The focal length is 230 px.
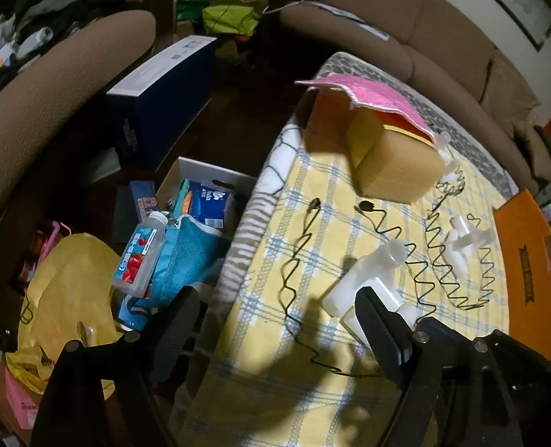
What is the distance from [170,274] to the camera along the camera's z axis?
39.3cm

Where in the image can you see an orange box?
(524, 271)

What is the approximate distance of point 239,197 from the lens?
1.779 feet

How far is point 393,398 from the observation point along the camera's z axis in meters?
0.13

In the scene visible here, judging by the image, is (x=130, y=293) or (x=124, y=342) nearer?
(x=124, y=342)

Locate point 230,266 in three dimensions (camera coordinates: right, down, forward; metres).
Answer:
(-0.031, 0.030, 0.157)

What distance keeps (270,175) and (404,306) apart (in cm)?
15.9

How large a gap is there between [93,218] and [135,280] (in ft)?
1.13

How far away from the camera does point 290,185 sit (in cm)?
19.4

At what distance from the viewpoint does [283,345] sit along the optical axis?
137 millimetres

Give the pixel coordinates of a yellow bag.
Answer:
(64, 286)

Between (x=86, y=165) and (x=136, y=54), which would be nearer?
(x=136, y=54)

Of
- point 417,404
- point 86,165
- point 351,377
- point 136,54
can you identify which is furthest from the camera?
point 86,165

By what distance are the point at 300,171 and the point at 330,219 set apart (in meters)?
0.05

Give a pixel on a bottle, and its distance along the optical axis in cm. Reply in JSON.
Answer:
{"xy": [139, 259], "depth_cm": 34.6}

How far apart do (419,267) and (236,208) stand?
1.321 feet

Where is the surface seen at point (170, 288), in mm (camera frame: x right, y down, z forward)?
(-191, 117, 385)

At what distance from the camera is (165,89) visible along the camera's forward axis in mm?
478

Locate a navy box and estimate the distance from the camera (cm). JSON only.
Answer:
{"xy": [158, 97], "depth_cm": 47.0}

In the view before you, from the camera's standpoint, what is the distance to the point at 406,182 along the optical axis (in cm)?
19.3

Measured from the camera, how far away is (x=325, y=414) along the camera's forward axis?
119mm
